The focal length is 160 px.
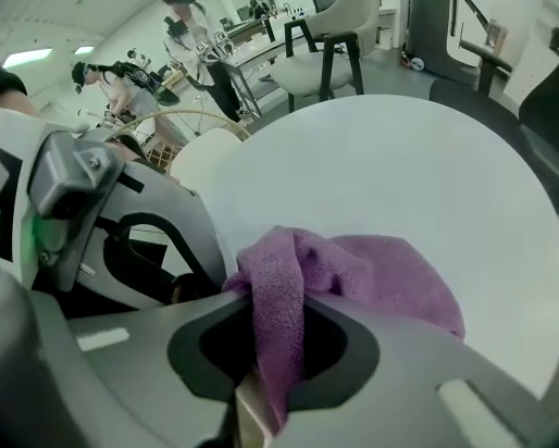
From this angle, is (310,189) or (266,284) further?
(310,189)

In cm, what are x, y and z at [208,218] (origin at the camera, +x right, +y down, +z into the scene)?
(-5.4, -0.4, 11.8)

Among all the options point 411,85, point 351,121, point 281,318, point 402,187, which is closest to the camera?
point 281,318

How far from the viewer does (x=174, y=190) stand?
0.096 metres

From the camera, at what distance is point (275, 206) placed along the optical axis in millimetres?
169

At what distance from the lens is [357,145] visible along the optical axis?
159 millimetres

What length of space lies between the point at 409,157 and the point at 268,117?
4.617ft

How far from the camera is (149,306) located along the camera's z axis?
0.101 m

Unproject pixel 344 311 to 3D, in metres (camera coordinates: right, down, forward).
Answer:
(0.030, 0.042, 0.071)

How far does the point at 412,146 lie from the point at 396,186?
0.190 ft

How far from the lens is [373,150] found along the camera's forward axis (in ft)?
0.497

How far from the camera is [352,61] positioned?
0.438 meters

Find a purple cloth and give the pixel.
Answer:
(367, 277)

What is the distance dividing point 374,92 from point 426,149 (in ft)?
5.124

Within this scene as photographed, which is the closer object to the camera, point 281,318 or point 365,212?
point 281,318

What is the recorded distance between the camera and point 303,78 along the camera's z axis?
1.893 ft

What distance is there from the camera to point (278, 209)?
0.548ft

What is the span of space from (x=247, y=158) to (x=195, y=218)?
4.98 inches
